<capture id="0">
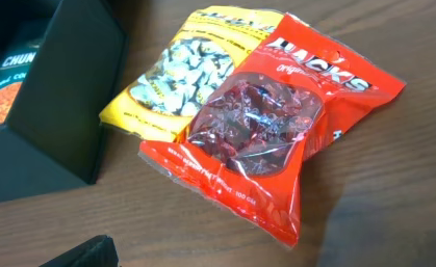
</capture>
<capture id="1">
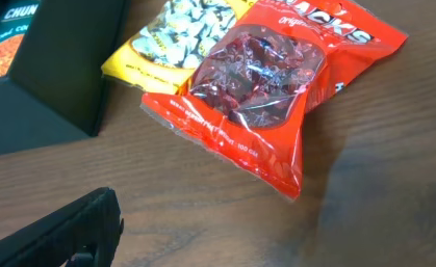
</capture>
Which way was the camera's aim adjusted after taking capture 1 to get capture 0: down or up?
up
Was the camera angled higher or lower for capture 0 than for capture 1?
higher
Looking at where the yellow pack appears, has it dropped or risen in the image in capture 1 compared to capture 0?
risen
